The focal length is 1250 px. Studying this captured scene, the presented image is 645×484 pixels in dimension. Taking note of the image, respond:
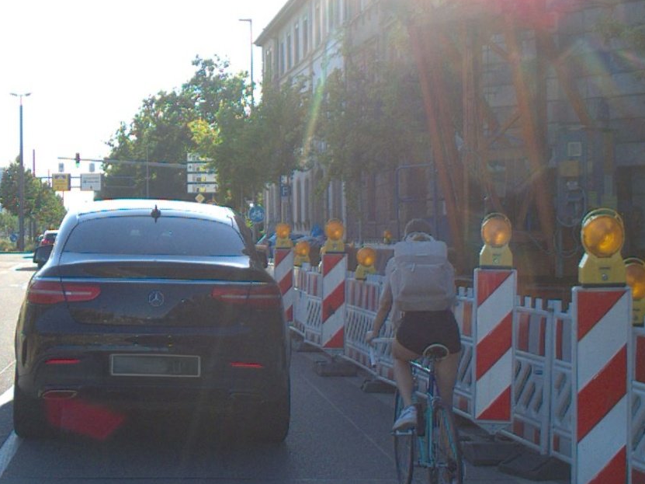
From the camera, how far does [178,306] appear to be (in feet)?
26.8

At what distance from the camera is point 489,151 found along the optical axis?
602 inches

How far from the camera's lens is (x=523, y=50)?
45.5 ft

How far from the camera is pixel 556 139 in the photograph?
647 inches

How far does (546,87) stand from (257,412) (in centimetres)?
708

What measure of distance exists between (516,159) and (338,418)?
18.2 ft

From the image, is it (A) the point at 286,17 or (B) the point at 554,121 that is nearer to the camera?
(B) the point at 554,121

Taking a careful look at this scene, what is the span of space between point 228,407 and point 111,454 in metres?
1.01

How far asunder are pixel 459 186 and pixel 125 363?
24.8 ft

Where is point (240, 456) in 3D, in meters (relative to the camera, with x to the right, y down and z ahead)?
(-0.57, 1.40, 8.60)

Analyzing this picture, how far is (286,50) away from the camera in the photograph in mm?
65716

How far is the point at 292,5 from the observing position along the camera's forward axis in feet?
199

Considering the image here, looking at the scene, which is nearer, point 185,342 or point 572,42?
point 185,342

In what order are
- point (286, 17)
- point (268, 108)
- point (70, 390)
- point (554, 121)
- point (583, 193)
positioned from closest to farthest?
point (70, 390) < point (583, 193) < point (554, 121) < point (268, 108) < point (286, 17)

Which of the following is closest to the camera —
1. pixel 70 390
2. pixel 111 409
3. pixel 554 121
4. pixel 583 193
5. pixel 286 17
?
pixel 70 390

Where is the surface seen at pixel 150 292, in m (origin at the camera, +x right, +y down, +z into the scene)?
(-1.14, 0.32, 8.23)

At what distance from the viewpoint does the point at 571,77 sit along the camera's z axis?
54.2 ft

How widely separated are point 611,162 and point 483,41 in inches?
77.2

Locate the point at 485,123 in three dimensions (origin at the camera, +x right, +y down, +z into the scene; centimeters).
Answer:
(213, -150, 1687)

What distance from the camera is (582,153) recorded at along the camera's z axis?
14284 millimetres

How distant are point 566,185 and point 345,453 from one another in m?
6.36

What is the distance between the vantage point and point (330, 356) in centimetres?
1602
